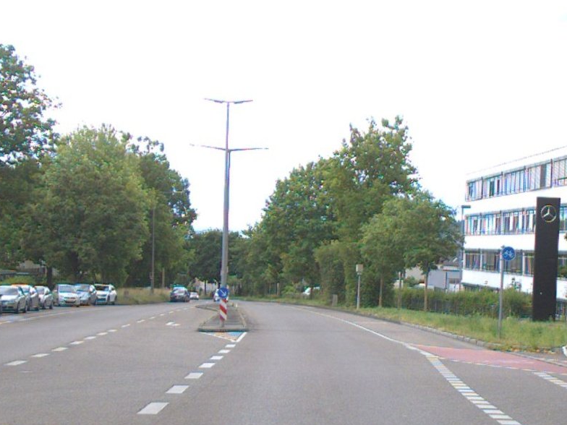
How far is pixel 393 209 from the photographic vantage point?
220 ft

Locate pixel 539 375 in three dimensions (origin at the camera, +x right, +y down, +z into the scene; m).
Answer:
(4.97, 3.01, 22.34)

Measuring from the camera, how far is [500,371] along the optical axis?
23559 mm

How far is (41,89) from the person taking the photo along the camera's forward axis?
59.3 meters

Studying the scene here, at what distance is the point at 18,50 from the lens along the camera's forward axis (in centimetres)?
6045

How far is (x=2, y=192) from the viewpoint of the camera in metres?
57.8

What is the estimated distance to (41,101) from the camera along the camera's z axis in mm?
56951

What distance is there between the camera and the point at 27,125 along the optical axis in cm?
5689

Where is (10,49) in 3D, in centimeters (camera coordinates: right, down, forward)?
(-1376, -781, 6022)

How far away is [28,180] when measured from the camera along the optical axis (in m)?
59.0

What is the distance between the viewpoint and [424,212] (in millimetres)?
58793

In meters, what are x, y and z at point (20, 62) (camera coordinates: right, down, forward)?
(-12.80, -6.94, 58.13)
